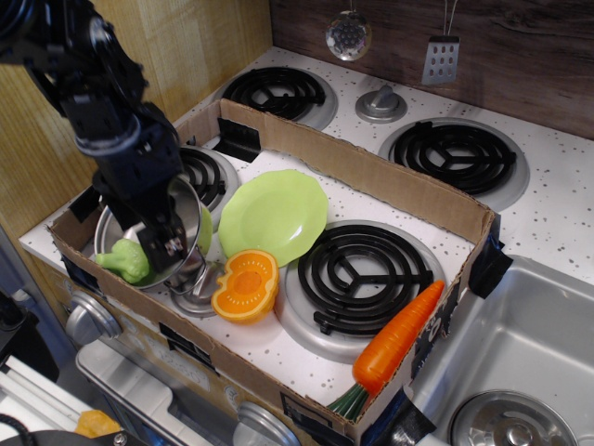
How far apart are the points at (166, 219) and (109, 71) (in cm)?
9.6
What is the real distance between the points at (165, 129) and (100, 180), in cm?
8.0
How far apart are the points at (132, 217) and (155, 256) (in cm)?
7.2
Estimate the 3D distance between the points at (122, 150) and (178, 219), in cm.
6.1
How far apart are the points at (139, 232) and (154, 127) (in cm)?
6.9
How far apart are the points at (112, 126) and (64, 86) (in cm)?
3.3
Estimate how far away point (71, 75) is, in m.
0.323
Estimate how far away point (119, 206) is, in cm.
42.1
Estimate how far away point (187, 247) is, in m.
0.396
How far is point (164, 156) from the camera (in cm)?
36.6
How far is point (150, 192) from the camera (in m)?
0.369
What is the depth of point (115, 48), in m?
0.306
